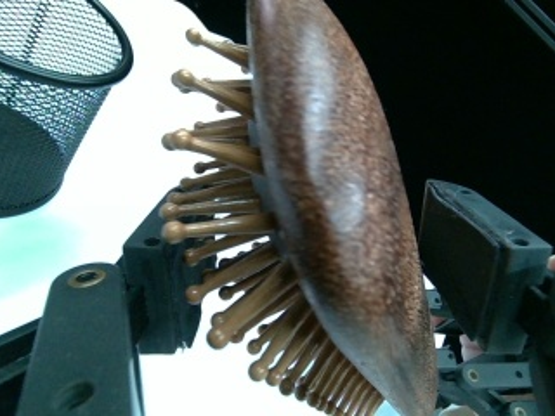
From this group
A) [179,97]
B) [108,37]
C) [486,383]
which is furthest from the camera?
[179,97]

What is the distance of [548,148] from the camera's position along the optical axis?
0.97 metres

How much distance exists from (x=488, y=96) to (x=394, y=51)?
30.3cm

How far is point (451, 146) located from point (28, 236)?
112.8cm

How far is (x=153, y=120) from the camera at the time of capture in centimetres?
33.3

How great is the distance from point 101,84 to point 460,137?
3.674 ft

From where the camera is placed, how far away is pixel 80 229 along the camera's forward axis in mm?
227

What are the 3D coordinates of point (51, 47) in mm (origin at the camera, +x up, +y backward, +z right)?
(88, -211, -124)

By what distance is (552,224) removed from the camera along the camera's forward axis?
1021mm

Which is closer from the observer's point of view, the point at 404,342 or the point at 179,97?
the point at 404,342

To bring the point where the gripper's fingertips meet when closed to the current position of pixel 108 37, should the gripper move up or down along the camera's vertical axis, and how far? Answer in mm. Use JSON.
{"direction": "up", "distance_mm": 90}

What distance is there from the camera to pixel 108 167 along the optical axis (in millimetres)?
270

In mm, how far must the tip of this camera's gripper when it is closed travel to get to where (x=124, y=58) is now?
136

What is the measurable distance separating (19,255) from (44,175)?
4.2cm

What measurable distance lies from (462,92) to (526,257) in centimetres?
114.3

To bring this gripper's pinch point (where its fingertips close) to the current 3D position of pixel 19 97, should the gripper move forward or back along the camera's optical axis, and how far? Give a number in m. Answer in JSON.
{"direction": "forward", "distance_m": 0.039}

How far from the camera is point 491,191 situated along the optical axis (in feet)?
3.55

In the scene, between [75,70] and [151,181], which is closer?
[75,70]

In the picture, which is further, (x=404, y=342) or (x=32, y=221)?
(x=32, y=221)

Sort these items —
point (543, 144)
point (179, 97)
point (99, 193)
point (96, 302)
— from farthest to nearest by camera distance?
1. point (543, 144)
2. point (179, 97)
3. point (99, 193)
4. point (96, 302)

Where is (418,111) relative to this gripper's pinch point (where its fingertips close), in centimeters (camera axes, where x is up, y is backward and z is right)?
(29.5, -101.5, 41.6)

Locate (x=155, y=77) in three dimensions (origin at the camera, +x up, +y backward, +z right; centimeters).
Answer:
(12.9, -37.5, -12.0)

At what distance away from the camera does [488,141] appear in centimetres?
105.0

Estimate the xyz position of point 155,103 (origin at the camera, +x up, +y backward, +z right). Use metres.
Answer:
(0.096, -0.349, -0.111)

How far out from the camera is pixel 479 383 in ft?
0.51

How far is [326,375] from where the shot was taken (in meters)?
0.08

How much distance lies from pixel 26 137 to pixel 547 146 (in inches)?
46.06
